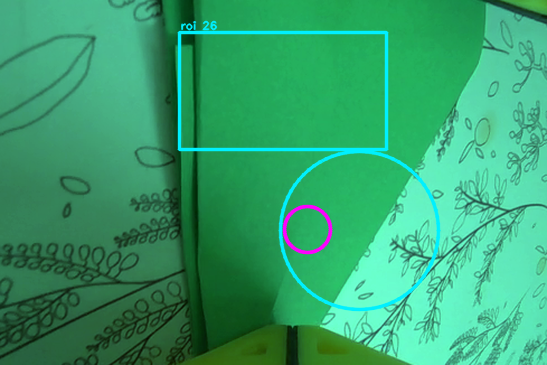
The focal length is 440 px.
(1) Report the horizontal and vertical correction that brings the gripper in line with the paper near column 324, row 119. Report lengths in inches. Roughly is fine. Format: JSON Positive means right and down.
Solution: {"right_in": 0, "down_in": -2}
